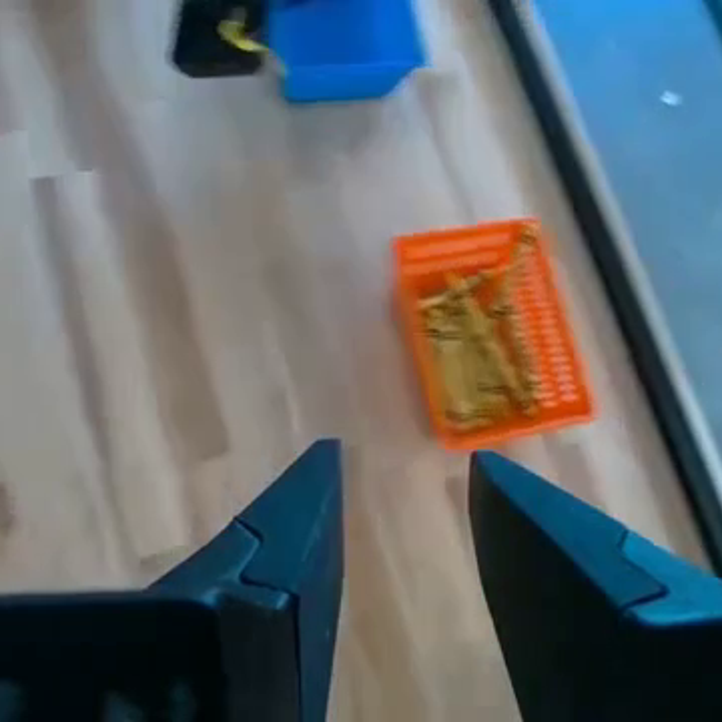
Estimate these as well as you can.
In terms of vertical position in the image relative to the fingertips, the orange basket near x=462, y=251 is further up.
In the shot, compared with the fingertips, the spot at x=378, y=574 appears lower.
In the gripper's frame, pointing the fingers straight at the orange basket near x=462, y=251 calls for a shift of 6 cm to the right and 4 cm down.
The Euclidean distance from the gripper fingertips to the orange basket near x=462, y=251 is 39 cm.
